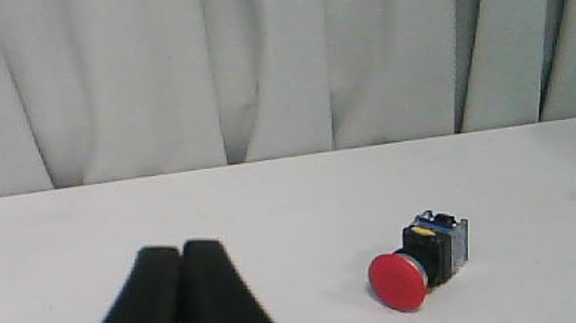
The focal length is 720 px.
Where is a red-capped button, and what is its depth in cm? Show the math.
Location: (397, 277)
Endpoints: (370, 282), (427, 282)
Apparent span = 427 - 370 = 57 px
Physical span ≈ 3.6 cm
Distance = focal length · physical span / apparent span = 720 · 3.6 / 57 = 45.5 cm
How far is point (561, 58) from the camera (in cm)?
68.0
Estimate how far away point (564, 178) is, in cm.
60.8
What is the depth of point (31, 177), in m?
0.688
